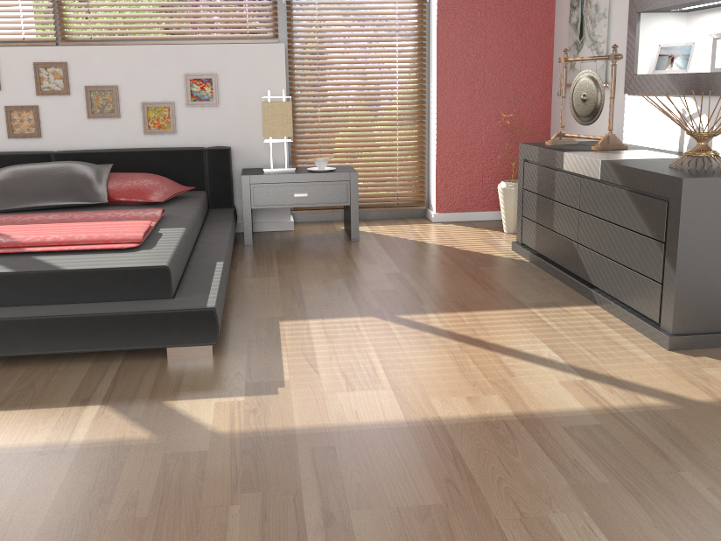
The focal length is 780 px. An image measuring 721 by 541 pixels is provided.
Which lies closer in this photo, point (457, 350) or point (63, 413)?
point (63, 413)

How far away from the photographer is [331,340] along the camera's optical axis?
2924 millimetres

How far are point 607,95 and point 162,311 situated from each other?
2.96m

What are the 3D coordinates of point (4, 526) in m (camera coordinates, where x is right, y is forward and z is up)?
(-0.78, 1.71, -0.56)

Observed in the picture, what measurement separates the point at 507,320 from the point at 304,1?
2954mm

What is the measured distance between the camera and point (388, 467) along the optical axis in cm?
196

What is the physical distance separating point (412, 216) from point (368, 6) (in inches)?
57.8

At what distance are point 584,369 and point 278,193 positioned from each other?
252 cm

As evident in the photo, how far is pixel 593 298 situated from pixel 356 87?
8.38 feet

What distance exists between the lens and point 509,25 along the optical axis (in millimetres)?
5118

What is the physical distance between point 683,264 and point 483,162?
8.88 ft

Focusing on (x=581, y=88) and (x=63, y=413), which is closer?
(x=63, y=413)

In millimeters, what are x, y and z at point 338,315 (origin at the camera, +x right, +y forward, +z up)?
(-93, 3229, -187)

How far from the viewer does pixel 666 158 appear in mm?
3291

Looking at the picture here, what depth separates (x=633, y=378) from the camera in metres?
2.51

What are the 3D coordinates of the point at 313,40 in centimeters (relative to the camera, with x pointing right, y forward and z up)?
(-31, 515, 154)

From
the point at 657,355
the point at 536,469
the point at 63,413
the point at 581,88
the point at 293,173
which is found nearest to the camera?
the point at 536,469

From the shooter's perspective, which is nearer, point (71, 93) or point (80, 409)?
point (80, 409)

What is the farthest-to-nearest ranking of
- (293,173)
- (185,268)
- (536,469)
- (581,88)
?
(293,173), (581,88), (185,268), (536,469)

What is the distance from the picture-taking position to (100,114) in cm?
481

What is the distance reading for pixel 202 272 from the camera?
10.5 ft

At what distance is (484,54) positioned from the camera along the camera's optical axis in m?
5.14

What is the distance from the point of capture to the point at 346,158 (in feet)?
17.6
